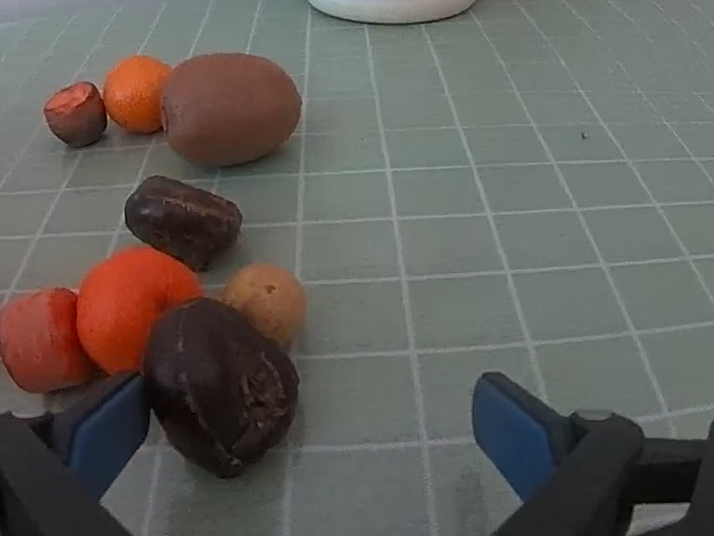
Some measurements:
<question>To swap the places of the tan fruit at (267,304) and the small orange at (133,92), which way in the image must the tan fruit at (267,304) move, left or right?
1: right
2: left</question>
<answer>2</answer>
<question>Turning the photo upside down by flipping it top to bottom, on which side would the kiwi appear, left or right?
1: right
2: left</question>
<answer>2</answer>
<question>If the image were flipped horizontally, which would be further left, the small orange at (133,92) or the tan fruit at (267,304)?
1: the tan fruit
2: the small orange</question>
<answer>1</answer>
<question>If a flash went off at the camera, which object would its light reach first, the dark wrinkled fruit at (223,387) or the kiwi?
1: the dark wrinkled fruit
2: the kiwi</question>
<answer>1</answer>
<question>Bucketing x into two bins where bin 0 is the right half, which does the kiwi fall in, column 1 or column 0?
1: column 1
2: column 0</question>
<answer>1</answer>
